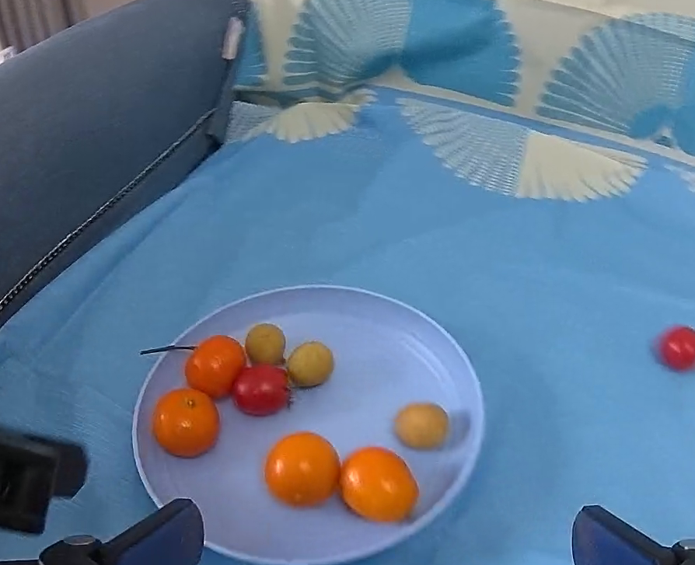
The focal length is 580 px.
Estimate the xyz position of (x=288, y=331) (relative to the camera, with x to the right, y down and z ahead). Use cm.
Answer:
(-3.9, 3.1, 37.6)

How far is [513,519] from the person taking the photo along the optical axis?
0.901ft

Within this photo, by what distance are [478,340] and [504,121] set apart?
0.984ft

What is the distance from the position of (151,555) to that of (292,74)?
0.607 m

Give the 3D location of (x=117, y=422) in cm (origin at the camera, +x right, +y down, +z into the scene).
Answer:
(-14.0, 8.0, 32.5)

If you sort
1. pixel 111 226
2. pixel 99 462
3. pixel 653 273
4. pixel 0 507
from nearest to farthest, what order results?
pixel 0 507
pixel 99 462
pixel 653 273
pixel 111 226

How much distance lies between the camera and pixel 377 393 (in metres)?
0.338

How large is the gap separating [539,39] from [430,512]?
0.488 m

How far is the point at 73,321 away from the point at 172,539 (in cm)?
32.9

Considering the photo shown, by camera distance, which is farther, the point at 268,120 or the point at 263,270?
the point at 268,120

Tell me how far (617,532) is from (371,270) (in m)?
0.338

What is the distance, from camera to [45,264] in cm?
42.2

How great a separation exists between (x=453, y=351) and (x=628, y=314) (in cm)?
14.9

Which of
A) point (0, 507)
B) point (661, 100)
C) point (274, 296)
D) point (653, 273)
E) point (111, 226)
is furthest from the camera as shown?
point (661, 100)

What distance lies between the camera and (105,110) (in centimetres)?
46.8

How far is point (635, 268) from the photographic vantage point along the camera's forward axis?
42.3 cm

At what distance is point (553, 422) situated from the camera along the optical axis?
1.053 feet

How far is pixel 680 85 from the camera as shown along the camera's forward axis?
0.512 m

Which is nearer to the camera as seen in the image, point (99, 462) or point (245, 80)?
point (99, 462)

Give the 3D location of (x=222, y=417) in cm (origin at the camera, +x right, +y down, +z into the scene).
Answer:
(-7.4, 7.7, 32.8)

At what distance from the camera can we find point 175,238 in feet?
1.526

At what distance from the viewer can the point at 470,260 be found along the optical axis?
0.438 meters

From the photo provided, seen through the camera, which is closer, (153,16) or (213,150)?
(153,16)
